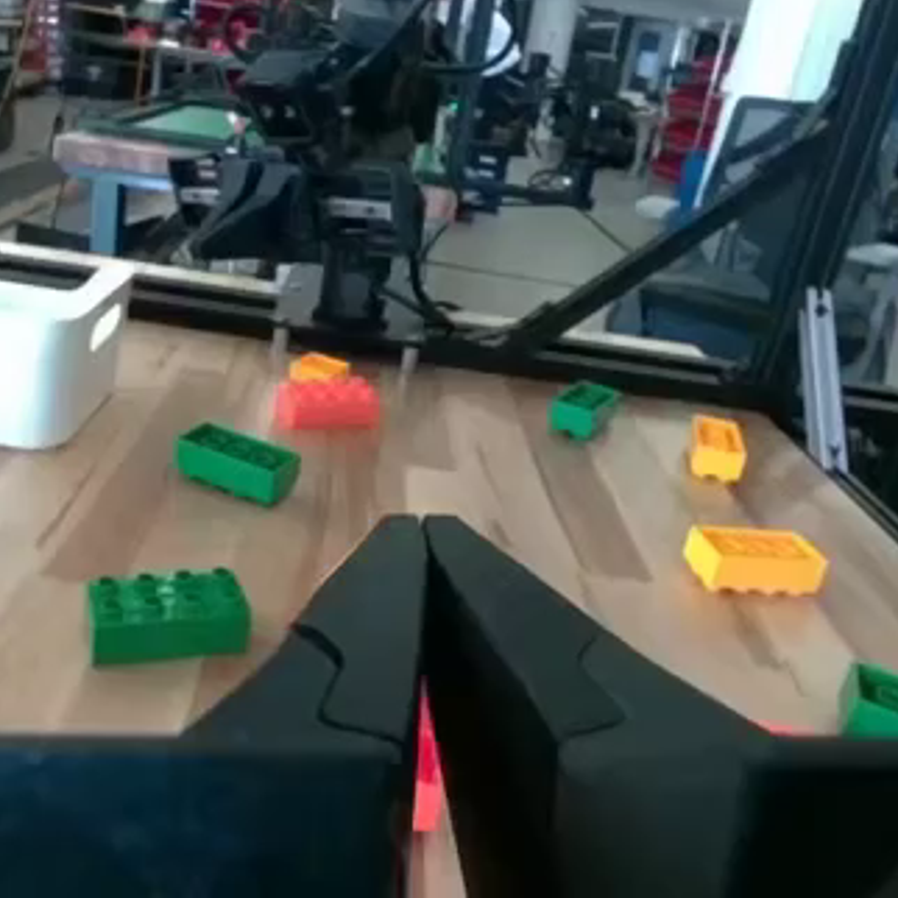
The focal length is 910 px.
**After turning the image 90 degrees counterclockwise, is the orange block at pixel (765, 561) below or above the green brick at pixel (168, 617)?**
Above

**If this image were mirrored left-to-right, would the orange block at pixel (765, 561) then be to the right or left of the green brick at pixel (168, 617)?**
Left

